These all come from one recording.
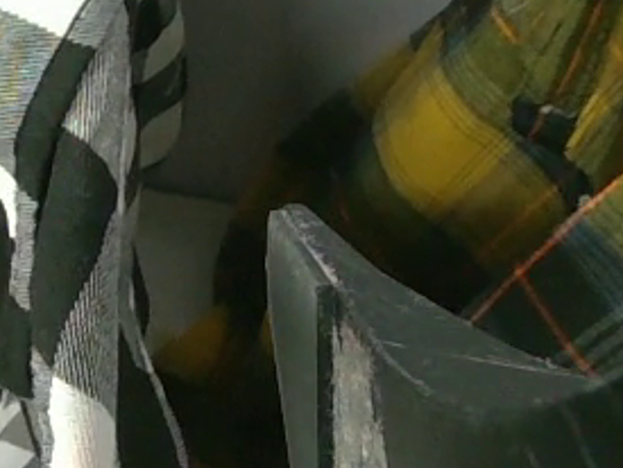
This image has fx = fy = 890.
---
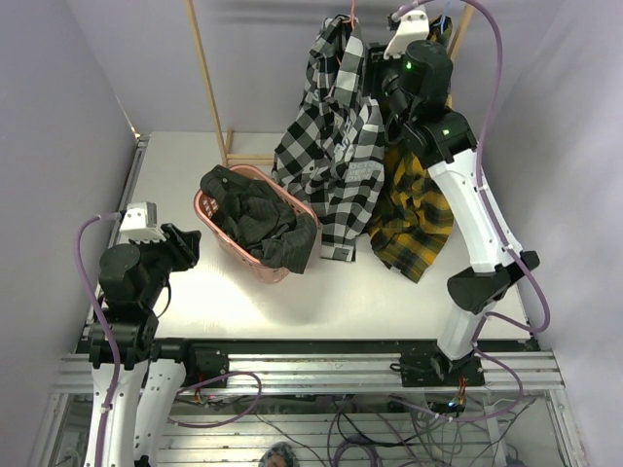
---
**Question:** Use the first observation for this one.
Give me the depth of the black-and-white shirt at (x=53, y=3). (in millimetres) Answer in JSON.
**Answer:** {"value_mm": 169}

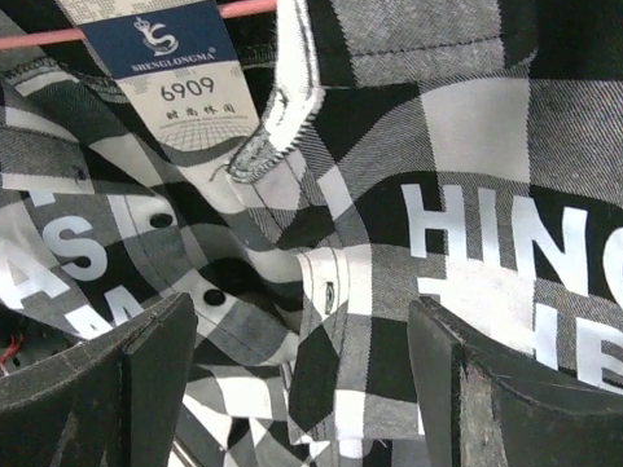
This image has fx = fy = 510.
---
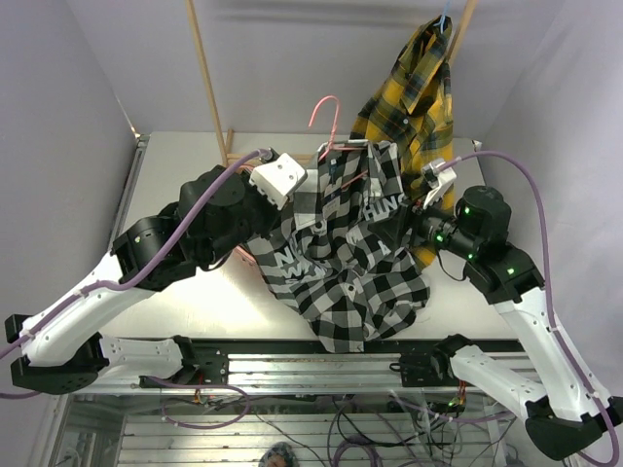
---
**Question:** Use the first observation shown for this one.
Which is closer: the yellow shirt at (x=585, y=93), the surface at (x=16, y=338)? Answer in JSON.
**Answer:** {"value": "surface at (x=16, y=338)"}

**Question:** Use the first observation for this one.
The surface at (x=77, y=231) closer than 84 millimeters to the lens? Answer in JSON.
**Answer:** {"value": false}

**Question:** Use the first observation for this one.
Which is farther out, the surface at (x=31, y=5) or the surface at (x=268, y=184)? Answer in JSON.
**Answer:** {"value": "surface at (x=268, y=184)"}

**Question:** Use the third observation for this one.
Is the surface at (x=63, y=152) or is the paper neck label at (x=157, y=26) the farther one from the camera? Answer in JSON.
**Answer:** {"value": "surface at (x=63, y=152)"}

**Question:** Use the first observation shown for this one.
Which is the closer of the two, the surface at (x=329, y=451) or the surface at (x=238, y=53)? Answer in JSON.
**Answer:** {"value": "surface at (x=329, y=451)"}

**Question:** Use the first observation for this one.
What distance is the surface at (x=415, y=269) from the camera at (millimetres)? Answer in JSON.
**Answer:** {"value_mm": 456}

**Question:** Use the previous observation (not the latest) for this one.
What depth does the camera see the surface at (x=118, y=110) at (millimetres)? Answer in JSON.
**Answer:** {"value_mm": 216}

